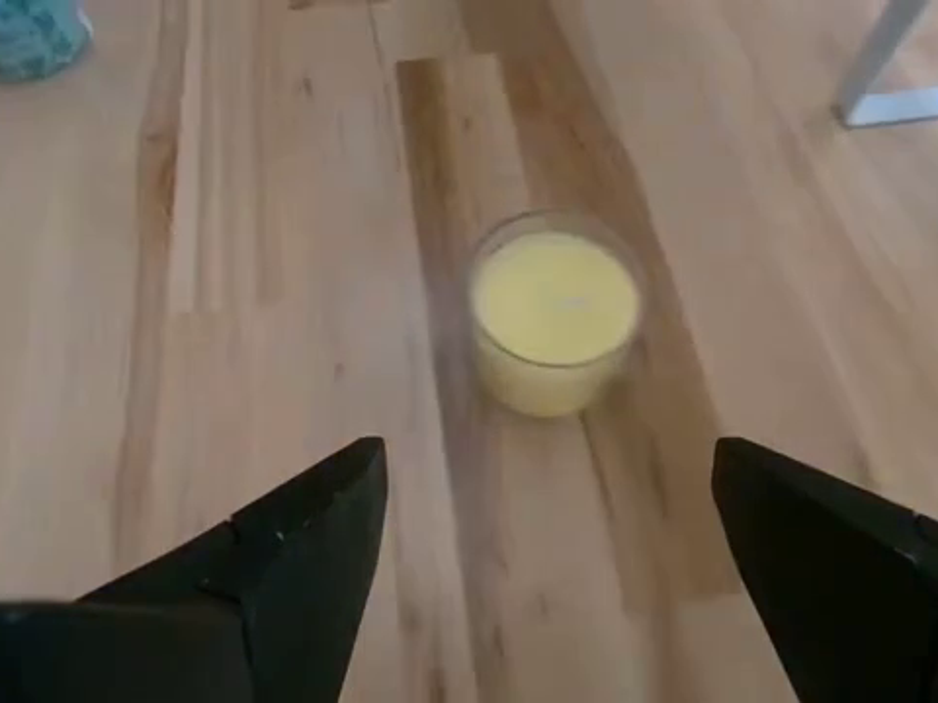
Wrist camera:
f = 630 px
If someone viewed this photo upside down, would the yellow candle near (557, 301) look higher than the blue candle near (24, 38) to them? yes
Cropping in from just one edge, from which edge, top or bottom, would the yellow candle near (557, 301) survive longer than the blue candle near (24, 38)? top
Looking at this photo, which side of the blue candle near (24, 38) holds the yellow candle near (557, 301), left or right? right
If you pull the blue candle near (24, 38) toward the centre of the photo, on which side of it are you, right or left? right
